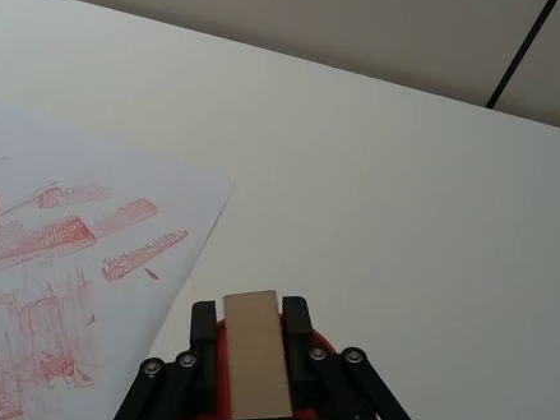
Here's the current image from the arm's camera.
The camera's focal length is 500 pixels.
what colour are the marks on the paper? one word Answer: Red
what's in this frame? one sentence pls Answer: A black gripper with a flat wooden piece between its fingers over a white table, with a marked-up sheet of paper on the left.
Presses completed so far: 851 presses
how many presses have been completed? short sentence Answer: 851 presses have been completed so far.
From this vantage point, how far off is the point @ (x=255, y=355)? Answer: 15.5 cm
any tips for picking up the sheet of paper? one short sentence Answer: Lift it gently by an edge or corner so it doesn't crease or smear.
